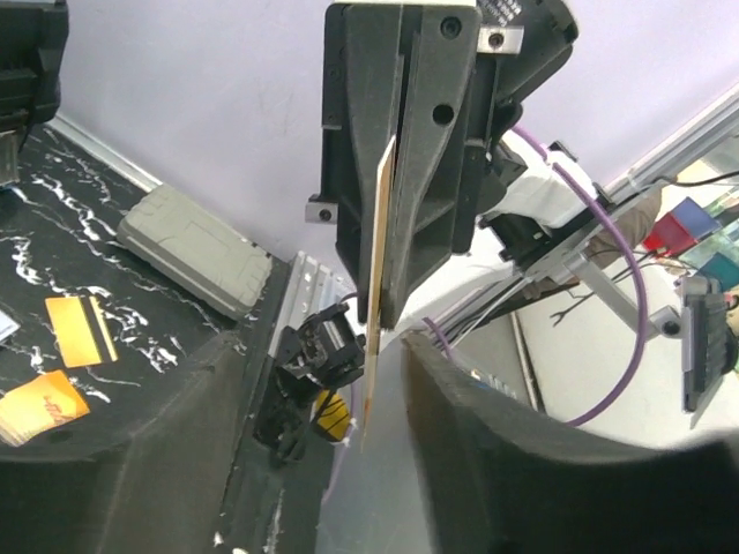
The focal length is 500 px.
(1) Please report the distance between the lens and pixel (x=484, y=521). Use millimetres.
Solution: roughly 84 mm
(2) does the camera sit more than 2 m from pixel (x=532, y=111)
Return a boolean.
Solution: false
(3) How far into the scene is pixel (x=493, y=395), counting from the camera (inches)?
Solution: roughly 3.8 in
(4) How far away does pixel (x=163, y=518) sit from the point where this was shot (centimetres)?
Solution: roughly 8.6 cm
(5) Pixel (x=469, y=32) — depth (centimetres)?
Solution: roughly 18.6 cm
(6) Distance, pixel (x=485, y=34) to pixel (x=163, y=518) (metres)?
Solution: roughly 0.201 m
